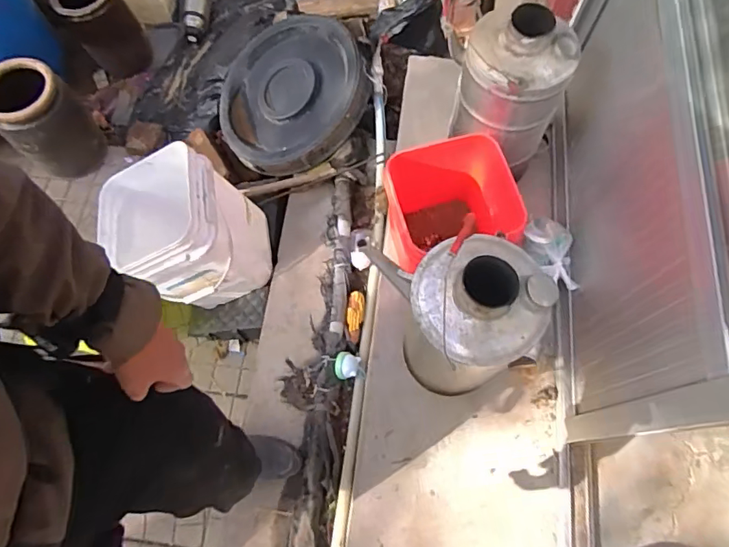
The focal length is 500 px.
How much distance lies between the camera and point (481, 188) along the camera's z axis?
112.0 centimetres

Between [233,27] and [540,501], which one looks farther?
[233,27]

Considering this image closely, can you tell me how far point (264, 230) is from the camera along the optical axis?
1462 mm

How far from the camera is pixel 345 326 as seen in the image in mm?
1304

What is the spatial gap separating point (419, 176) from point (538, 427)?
59.8cm

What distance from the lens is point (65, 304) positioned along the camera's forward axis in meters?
0.47

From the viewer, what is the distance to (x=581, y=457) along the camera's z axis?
3.402ft

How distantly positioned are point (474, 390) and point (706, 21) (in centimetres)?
78.0

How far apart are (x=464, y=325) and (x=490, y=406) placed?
0.40m

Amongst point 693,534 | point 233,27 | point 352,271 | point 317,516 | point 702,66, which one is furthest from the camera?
point 233,27

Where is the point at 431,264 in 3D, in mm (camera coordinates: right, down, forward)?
(109, -15, 814)

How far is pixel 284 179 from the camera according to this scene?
1.48 m

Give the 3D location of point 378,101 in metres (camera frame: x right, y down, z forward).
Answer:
(0.040, -0.499, 1.454)

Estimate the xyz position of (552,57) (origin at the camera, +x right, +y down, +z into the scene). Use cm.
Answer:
(35.1, -40.4, 93.7)

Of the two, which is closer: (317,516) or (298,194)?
(317,516)

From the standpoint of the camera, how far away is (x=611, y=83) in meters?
1.23

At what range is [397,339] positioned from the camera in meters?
1.13

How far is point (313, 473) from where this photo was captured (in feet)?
3.87

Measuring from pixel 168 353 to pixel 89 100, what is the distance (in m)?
1.57

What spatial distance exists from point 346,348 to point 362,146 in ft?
1.99

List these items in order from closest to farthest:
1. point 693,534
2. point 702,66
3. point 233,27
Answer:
point 702,66, point 693,534, point 233,27

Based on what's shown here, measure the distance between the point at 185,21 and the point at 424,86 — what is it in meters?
0.97
